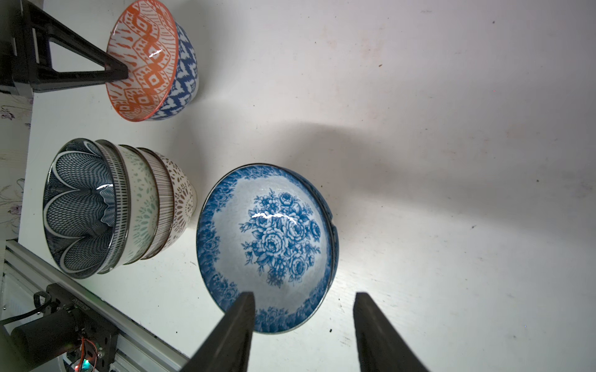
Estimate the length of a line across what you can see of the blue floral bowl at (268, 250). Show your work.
Physical span ~ 11.7 cm
Edge pixels: (200, 213), (332, 280)
Span in the image = sqrt((332 - 200)**2 + (280 - 213)**2) = 148 px
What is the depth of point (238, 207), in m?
0.199
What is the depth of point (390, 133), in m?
0.190
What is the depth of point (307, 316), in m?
0.144
